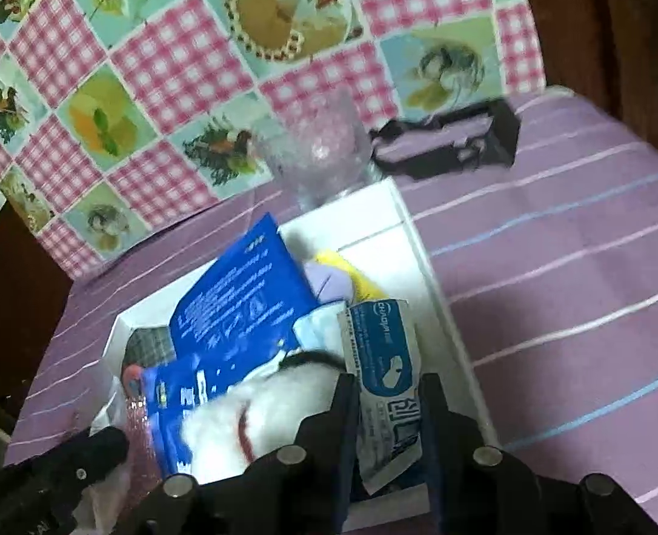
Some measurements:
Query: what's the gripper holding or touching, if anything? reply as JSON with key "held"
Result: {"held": "blue and white packet"}
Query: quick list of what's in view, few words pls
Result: white box, blue packages, white fluffy item, clear glass, black strap, striped cloth, patterned cloth
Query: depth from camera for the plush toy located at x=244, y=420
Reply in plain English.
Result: It's 13.2 centimetres away.
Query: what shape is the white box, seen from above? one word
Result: rectangular
